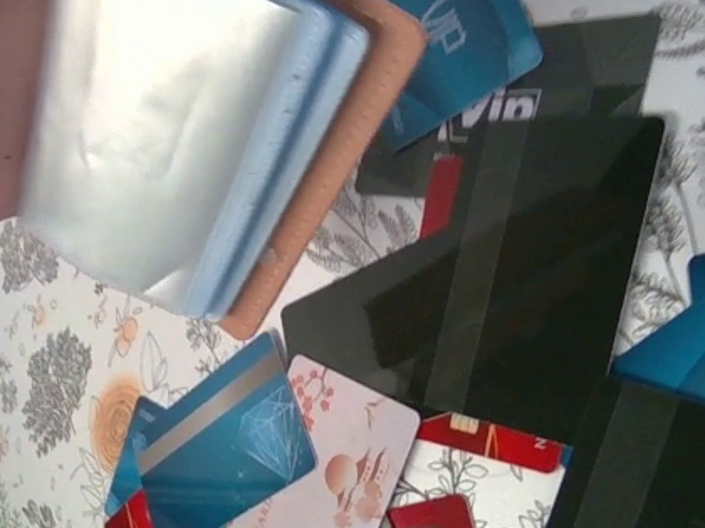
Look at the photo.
The distance from the camera to the spot at pixel 588,36 comes out to 21.5 cm.
The z-distance from the camera to the spot at pixel 470,252 is 21.8 cm.
The camera sees the spot at pixel 313,361 at a depth of 24.3 cm.
Between the spot at pixel 190,366 and the spot at pixel 511,423, the one closer to the camera is the spot at pixel 511,423.
The estimated distance from the spot at pixel 313,361 to the spot at pixel 104,404 is 12.0 cm.
